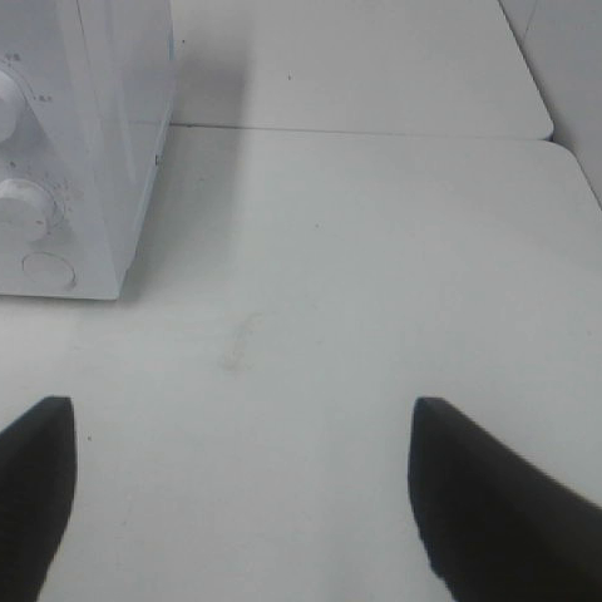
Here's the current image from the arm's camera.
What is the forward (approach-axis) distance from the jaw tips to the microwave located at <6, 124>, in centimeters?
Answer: 24.0 cm from the fingertips.
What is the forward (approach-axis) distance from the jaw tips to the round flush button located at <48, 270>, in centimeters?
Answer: 30.9 cm from the fingertips.
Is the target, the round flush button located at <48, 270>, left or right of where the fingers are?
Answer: Left!
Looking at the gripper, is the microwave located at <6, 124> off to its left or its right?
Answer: Hmm, left.
